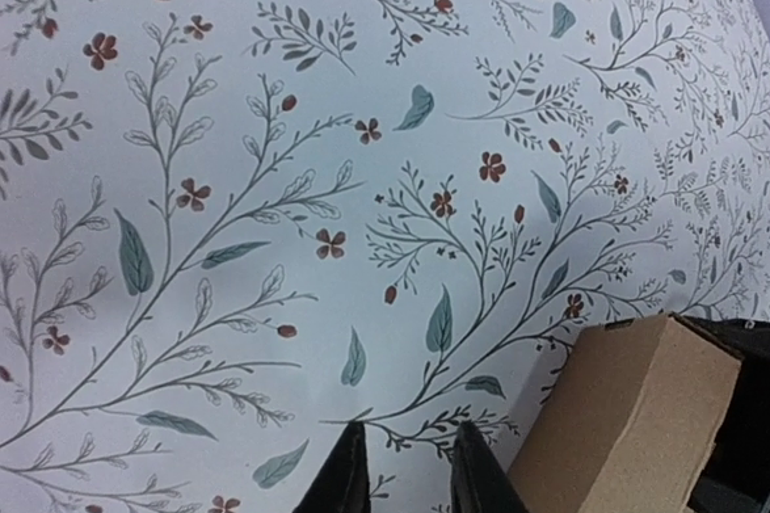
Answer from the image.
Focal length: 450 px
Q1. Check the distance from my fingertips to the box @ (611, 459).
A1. Estimated at 101 mm.

